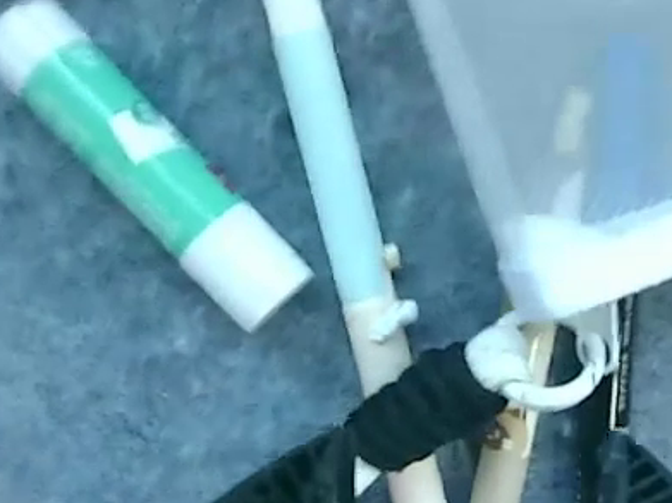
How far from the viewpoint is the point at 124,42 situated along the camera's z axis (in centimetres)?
18.2

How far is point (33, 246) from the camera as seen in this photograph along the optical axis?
196 mm

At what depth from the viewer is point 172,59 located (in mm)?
179

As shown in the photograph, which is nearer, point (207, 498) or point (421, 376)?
point (421, 376)

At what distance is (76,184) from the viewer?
0.191 metres

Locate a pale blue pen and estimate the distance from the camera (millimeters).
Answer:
(334, 187), 165 millimeters

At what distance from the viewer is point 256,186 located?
0.586 ft

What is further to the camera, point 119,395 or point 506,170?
point 119,395

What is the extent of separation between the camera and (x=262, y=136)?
17.6cm

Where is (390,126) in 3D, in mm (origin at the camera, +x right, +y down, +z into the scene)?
(12, -27, 168)

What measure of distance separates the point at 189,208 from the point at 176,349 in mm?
40

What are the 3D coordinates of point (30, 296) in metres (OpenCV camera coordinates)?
(-0.075, 0.011, 0.198)

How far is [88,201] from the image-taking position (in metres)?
0.191

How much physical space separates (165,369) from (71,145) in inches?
2.21

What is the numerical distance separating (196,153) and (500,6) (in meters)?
0.072

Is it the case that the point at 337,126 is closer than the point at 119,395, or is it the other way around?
the point at 337,126

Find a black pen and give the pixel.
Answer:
(595, 496)

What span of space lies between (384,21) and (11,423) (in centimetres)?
13.7

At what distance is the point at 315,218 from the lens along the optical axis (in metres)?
0.176
